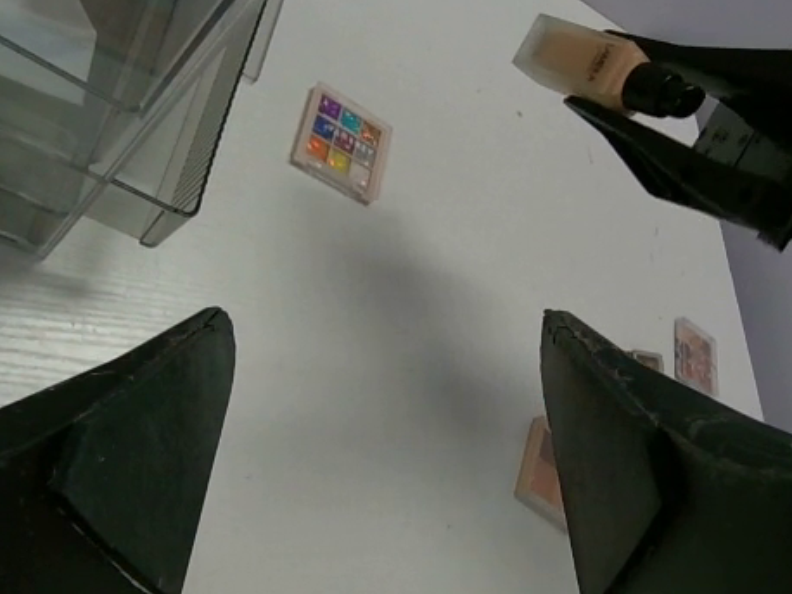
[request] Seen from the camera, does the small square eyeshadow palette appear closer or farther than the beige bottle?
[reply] farther
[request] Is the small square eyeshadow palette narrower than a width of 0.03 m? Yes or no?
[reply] no
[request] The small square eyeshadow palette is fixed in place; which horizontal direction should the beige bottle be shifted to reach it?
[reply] left
